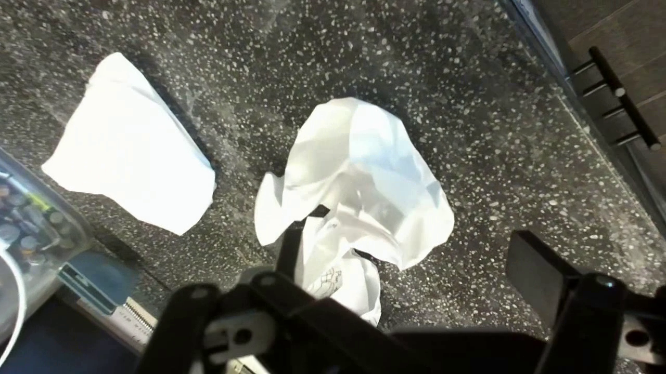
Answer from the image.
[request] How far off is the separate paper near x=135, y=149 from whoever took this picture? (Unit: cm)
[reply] 25.3
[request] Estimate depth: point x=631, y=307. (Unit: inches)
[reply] 4.2
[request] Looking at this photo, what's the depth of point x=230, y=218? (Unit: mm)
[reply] 310
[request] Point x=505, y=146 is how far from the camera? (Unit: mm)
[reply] 199
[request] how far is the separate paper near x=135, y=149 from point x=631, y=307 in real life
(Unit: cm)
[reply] 26.7
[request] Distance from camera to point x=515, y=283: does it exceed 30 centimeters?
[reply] No
